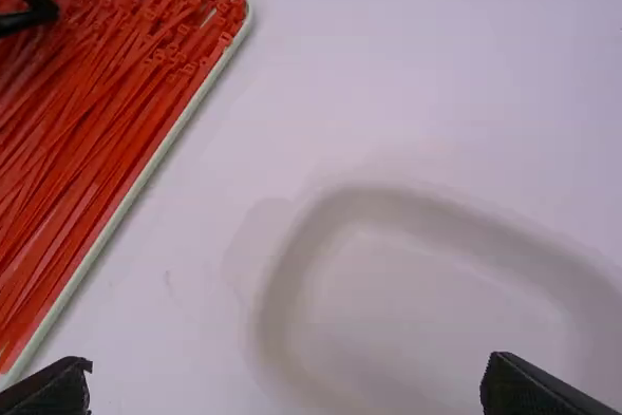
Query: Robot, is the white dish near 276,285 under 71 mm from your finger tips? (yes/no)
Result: No
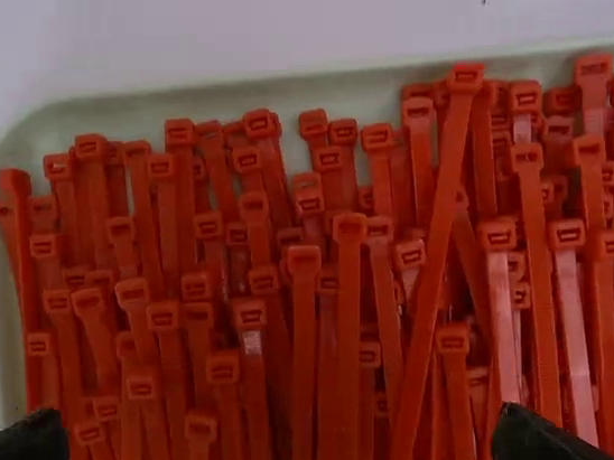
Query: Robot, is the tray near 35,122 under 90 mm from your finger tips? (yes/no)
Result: No
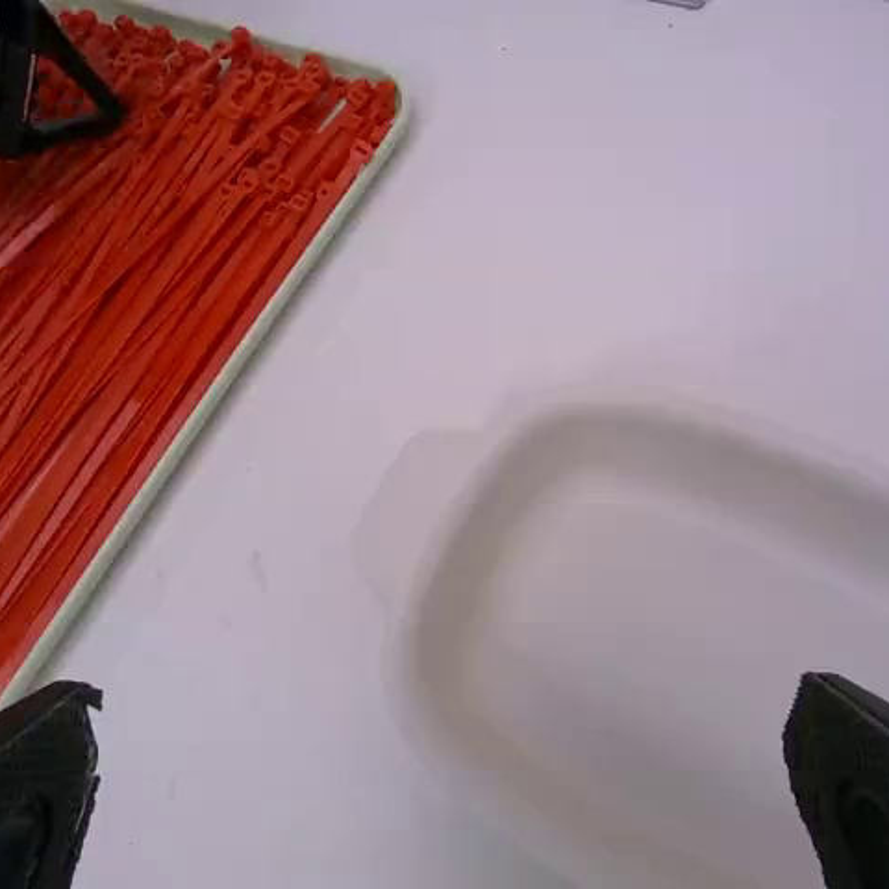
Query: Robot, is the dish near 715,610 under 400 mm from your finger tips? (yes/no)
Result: Yes
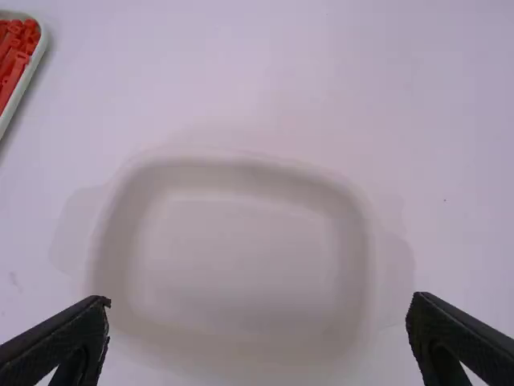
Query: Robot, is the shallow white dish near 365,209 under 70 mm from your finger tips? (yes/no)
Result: No
